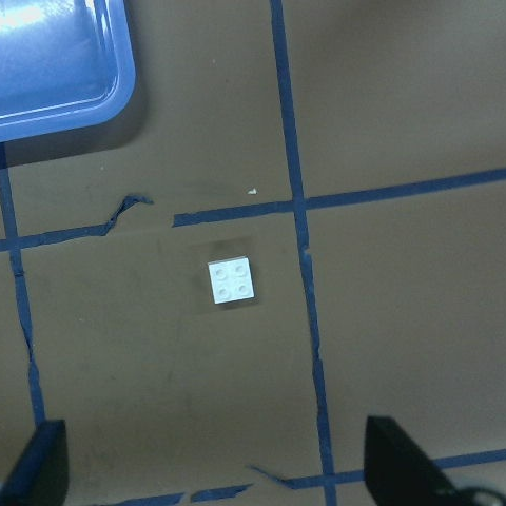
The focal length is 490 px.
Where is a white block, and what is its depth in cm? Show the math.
Location: (230, 274)
Opposite edges: (227, 260), (234, 299)
Size in the image = √((234 - 227)² + (299 - 260)²) = 40 px
Actual size ≈ 3.2 cm
Distance from the camera = focal length × actual size / size in the image = 490 × 3.2 / 40 = 39.2 cm
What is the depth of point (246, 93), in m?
0.394
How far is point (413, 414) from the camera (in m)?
0.408
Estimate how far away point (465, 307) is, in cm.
40.2
